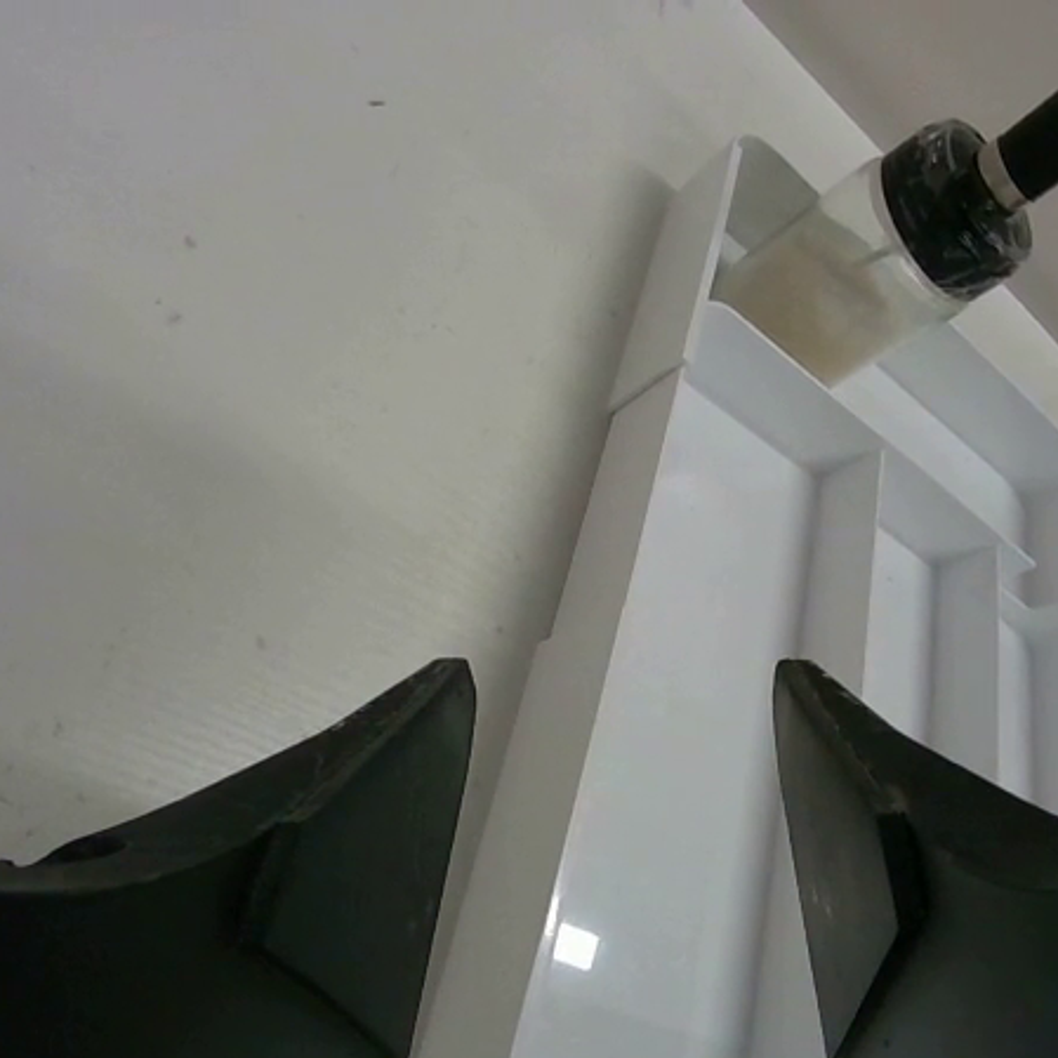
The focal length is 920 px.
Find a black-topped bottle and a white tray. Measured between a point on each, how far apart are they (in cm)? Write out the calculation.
Black-topped bottle: at (920, 229), depth ≈ 30.1 cm
White tray: at (632, 917), depth ≈ 26.2 cm
Gap in the image plane ≈ 23.2 cm
Depth gap = 30.1 − 26.2 = 3.9 cm
Distance = √(gap in the image plane² + depth gap²) = √(23.2² + 3.9²) = 23.5 cm
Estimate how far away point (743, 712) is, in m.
0.313
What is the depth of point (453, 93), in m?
0.321
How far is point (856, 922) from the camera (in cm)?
9.2
